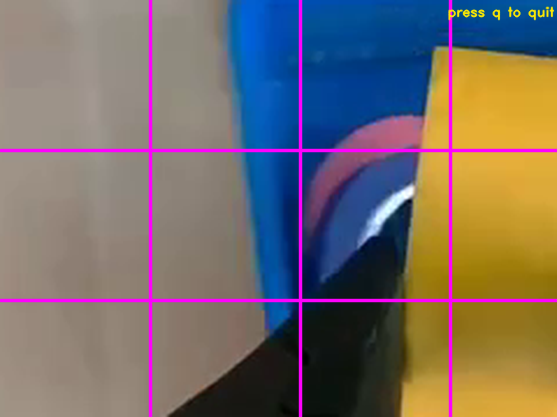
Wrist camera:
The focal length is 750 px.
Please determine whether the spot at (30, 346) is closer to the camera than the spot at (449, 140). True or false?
False.

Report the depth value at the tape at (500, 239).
89 millimetres.

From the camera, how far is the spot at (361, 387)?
66 millimetres.

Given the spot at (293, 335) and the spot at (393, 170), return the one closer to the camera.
The spot at (293, 335).

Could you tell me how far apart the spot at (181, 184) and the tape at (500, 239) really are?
148 millimetres.

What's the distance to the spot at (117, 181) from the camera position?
225 millimetres.

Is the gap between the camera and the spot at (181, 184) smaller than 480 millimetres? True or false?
True.

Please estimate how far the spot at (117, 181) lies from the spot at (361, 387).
168 millimetres.

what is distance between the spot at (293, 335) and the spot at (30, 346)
160 millimetres.

